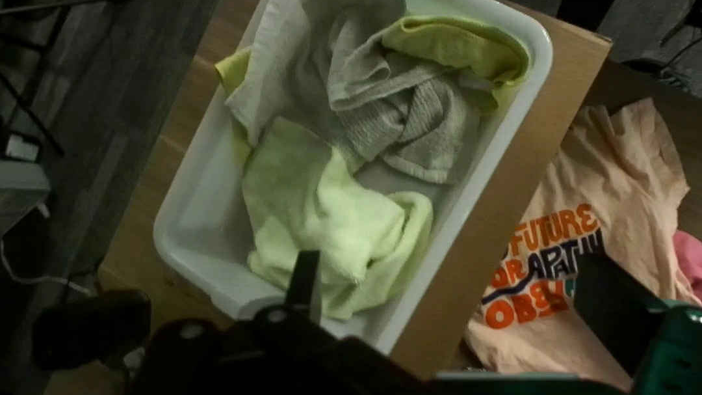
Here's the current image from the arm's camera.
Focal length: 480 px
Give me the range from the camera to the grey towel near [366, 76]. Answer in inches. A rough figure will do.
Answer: 18 inches.
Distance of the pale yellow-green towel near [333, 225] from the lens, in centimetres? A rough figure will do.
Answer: 47 centimetres.
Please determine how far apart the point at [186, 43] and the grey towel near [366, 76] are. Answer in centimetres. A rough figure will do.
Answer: 150 centimetres.
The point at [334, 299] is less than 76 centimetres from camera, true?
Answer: Yes.
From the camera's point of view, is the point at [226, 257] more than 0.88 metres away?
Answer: No.
